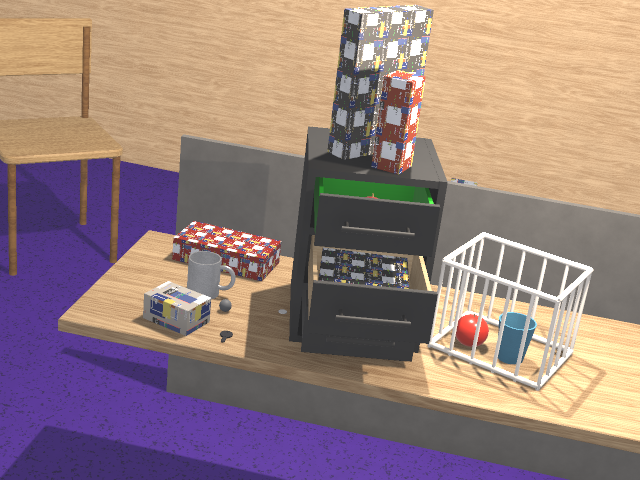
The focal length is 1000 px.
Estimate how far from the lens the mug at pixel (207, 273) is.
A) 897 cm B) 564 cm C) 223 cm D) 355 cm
C
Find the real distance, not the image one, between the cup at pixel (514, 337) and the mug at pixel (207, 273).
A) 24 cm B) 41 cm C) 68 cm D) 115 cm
C
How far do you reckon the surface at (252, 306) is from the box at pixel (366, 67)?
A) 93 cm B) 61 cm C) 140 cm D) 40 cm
B
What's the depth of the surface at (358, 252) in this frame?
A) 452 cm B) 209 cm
B
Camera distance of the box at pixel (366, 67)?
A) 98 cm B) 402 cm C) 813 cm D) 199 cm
D
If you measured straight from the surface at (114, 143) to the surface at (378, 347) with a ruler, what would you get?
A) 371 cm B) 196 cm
B
